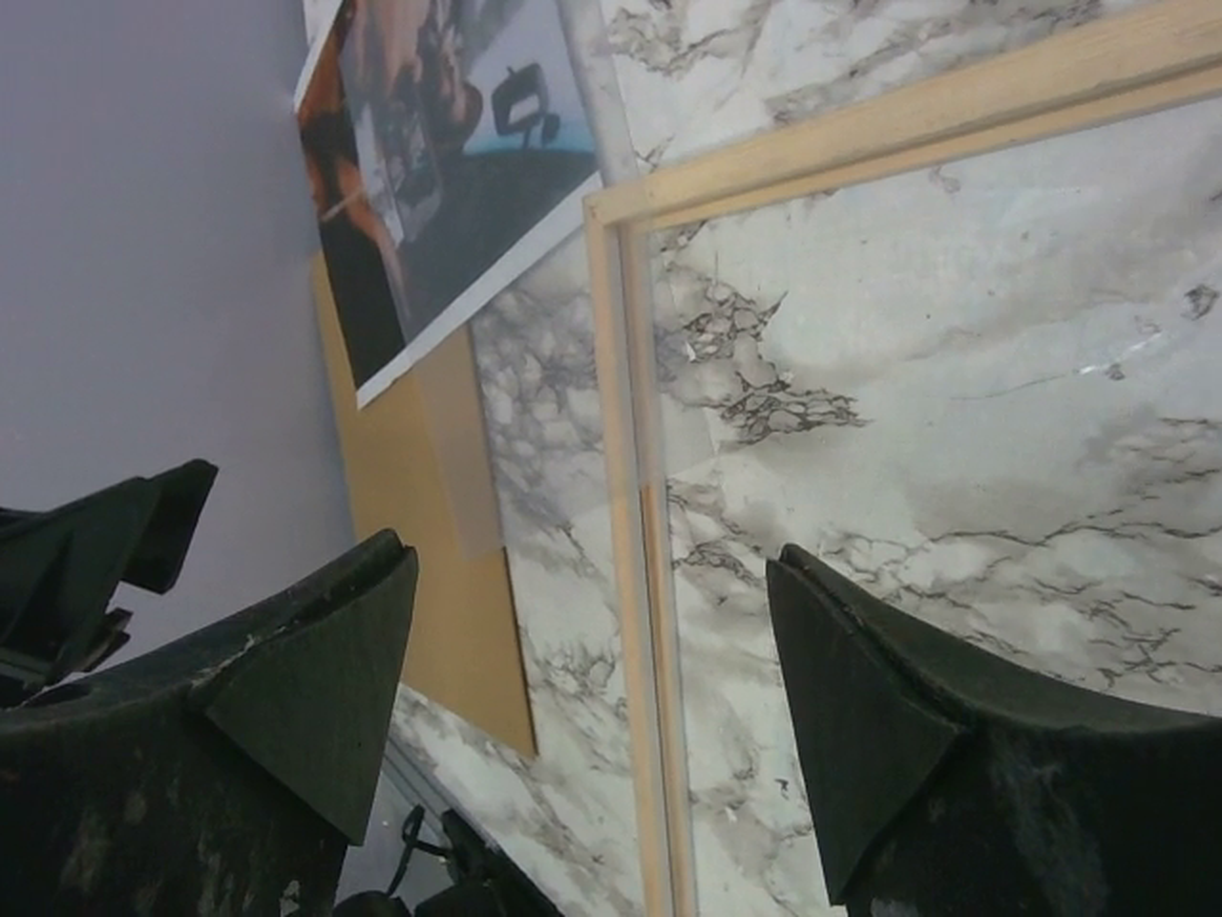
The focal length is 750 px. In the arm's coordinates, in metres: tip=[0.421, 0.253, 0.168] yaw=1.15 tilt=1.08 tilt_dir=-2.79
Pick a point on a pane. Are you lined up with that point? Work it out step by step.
Pane: pixel (951, 373)
Going straight down, the gripper lands at: (974, 467)
Error right in the image: about -0.009 m
Error up in the image: about 0.030 m
Image right, in the arm's axes = (cos(yaw), sin(yaw)) = (cos(1.15), sin(1.15)) = (0.408, 0.913)
Image up, in the arm's axes = (-sin(yaw), cos(yaw)) = (-0.913, 0.408)
Move = error right * image right + error up * image up = -0.009 * (0.408, 0.913) + 0.030 * (-0.913, 0.408) = (-0.031, 0.004) m
Goal = tip + move = (0.421, 0.253) + (-0.031, 0.004) = (0.390, 0.257) m
Length of the move = sqrt((-0.031)^2 + 0.004^2) = 0.031 m
Lined up (within 0.02 m)? 0.031 >= 0.02, so no
